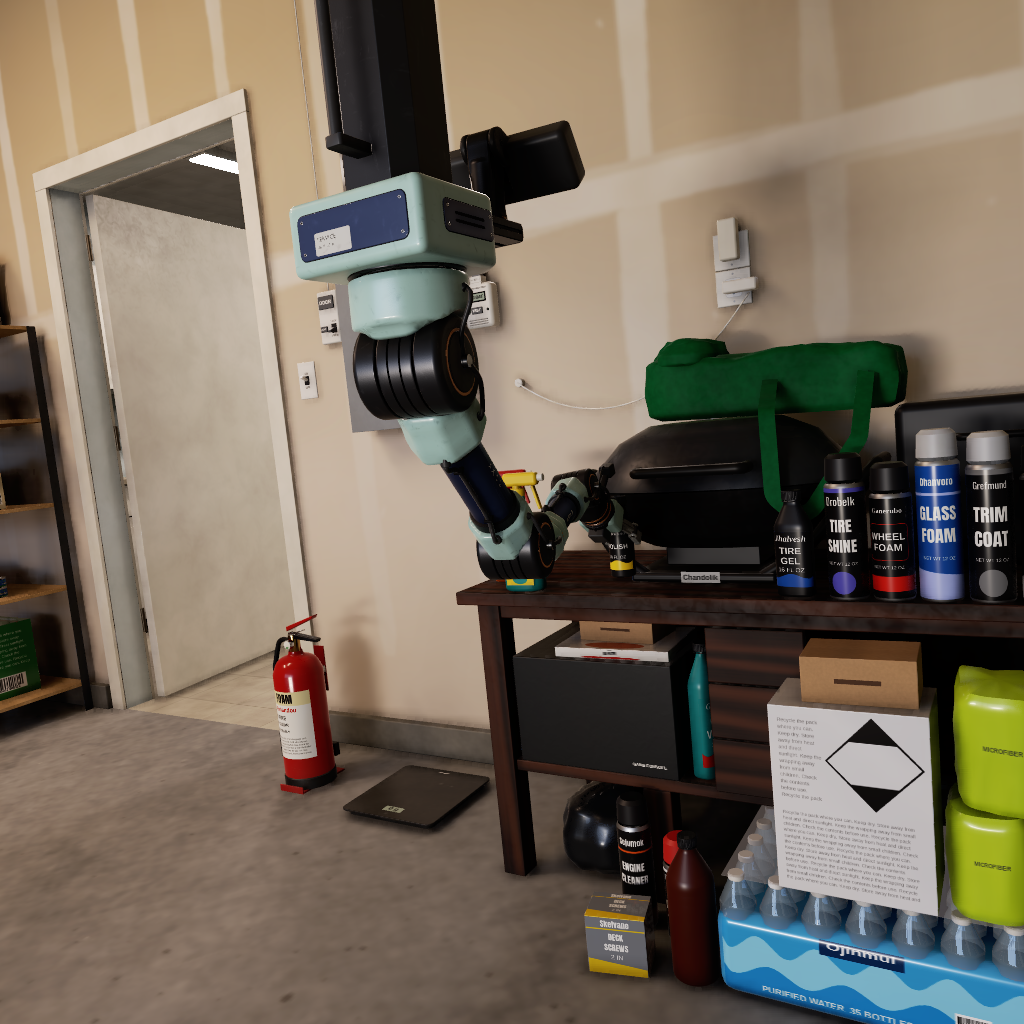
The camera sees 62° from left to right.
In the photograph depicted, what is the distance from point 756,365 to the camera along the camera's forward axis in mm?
1732

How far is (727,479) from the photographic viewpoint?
5.415ft

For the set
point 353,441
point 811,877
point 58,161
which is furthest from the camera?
point 58,161

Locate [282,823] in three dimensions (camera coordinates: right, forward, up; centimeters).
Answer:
(-61.5, 229.0, -83.5)

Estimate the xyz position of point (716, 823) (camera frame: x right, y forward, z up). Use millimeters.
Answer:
(493, 2060, -752)

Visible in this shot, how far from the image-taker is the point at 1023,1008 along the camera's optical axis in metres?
1.229

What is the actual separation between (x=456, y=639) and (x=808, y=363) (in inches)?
53.32

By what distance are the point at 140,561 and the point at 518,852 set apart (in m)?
2.303

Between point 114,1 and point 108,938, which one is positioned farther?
point 114,1

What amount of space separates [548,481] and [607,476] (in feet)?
2.373

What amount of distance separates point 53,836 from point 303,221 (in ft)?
6.997

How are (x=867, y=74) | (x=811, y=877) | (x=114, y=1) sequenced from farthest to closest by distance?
(x=114, y=1)
(x=867, y=74)
(x=811, y=877)

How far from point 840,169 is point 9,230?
3.165 m

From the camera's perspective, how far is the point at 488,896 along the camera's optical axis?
1.839m

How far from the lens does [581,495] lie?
144.4cm

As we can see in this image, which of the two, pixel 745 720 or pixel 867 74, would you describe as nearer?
pixel 745 720

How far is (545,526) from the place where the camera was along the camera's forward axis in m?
1.223

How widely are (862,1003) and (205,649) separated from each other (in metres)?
3.099

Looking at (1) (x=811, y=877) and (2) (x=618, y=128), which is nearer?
(1) (x=811, y=877)

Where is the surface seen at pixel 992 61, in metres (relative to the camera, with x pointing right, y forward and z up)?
(0.960, 1.706, 0.900)

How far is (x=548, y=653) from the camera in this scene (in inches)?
72.53

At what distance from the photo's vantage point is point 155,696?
142.36 inches

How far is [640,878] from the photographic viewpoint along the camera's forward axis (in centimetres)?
165.4
